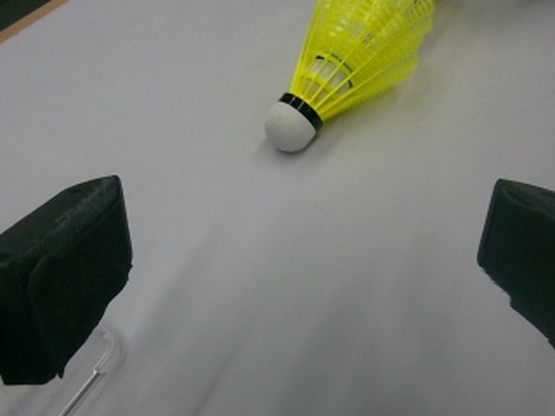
**Does point [103, 342] lie farther from the camera than point [25, 195]?**
No.

**I wonder if point [361, 87] is further away from the camera than point [483, 335].**
Yes.

**Give me the range from the camera to point [75, 295]. Measure in meters. Answer in a sentence.**
Point [75, 295] sits 0.070 m from the camera.

